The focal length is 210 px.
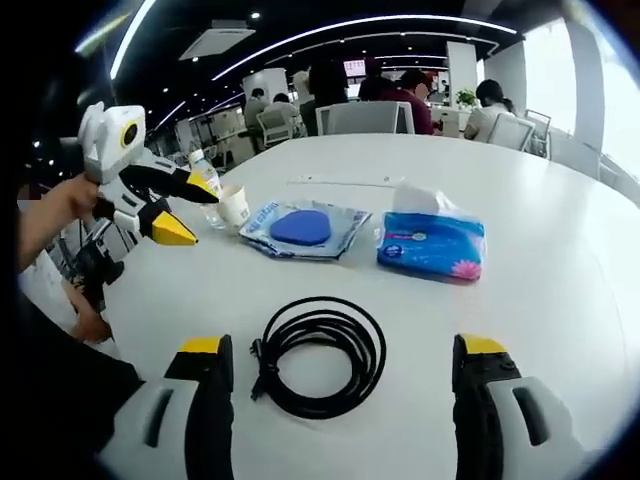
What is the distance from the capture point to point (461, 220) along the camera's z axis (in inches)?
9.14

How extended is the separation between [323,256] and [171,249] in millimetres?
400

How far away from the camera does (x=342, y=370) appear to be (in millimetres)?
175

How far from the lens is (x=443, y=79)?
270.4 centimetres

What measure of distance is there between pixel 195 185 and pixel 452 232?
0.31 m

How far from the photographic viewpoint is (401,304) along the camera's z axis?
0.727ft

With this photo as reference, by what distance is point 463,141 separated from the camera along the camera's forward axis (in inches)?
29.05

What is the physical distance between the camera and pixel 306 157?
733mm

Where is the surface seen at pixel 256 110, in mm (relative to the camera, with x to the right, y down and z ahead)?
(-1313, -2188, 2787)

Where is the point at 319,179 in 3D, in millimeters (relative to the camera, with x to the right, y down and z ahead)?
(-45, -169, 535)

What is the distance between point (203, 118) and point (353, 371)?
5985mm

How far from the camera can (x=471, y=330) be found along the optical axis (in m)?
0.18

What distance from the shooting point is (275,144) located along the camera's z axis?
2896 mm

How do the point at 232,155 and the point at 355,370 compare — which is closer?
the point at 355,370

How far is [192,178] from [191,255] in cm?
23.1

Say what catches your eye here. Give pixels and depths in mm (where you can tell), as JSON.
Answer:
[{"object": "blue disc", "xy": [302, 227], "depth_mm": 342}, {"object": "plastic bottle", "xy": [205, 175]}, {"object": "flat white strip", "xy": [345, 182], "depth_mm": 493}, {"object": "blue tissue pack", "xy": [432, 243], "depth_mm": 244}, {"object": "white table", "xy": [560, 250]}, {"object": "coiled black cable", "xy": [371, 360]}]

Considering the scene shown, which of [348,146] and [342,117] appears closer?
[348,146]
